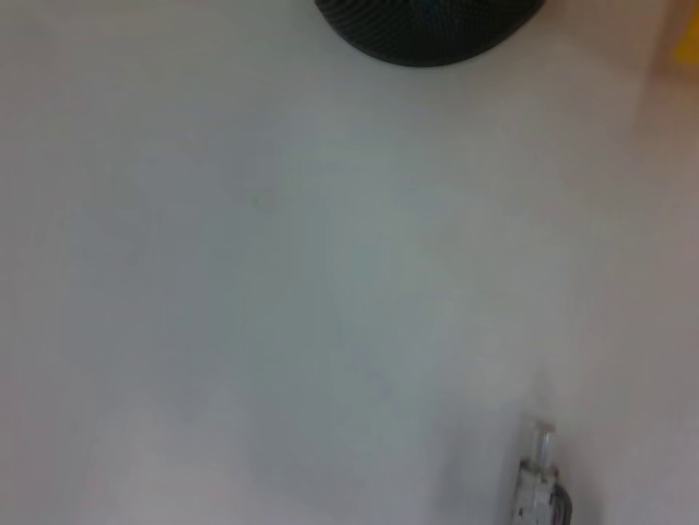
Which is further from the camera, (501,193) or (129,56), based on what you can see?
(129,56)

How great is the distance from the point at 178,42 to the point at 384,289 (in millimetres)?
105

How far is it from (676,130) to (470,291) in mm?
73

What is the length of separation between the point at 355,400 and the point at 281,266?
0.048m

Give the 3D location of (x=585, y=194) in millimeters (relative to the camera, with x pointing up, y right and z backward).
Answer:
(20, 66, -192)

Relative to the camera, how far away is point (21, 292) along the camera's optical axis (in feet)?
0.749

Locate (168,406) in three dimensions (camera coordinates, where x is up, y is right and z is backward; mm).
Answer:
(-47, -61, -217)

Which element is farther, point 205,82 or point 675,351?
point 205,82

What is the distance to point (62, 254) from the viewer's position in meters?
0.225

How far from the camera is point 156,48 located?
21.9 cm

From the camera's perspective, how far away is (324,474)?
0.206 meters

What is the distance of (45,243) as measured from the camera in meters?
0.227

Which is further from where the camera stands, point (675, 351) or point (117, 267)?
point (117, 267)

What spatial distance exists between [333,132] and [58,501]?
15.4cm

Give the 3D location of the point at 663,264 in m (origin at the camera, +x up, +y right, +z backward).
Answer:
(0.000, 0.086, -0.187)

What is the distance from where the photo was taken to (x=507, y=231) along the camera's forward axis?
0.196m

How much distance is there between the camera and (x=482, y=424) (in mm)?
197

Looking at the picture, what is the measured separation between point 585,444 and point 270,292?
0.342 ft

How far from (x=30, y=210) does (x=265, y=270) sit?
0.087 metres

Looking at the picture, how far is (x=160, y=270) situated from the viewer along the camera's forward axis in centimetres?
21.8

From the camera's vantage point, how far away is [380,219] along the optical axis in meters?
0.204
